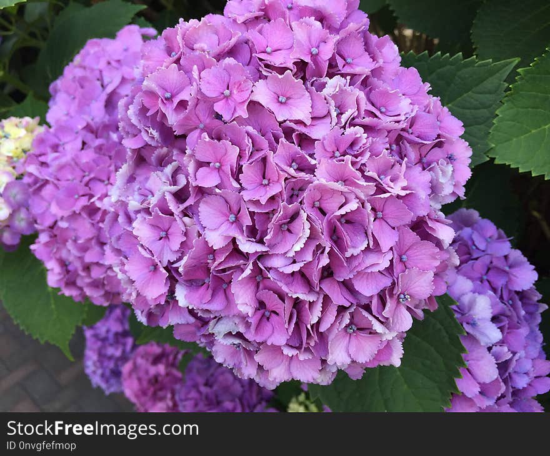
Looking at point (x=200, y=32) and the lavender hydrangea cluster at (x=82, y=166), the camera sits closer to point (x=200, y=32).
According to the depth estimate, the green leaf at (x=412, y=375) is 45.3 cm from the camera.
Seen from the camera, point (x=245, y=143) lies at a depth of 39.6 cm.
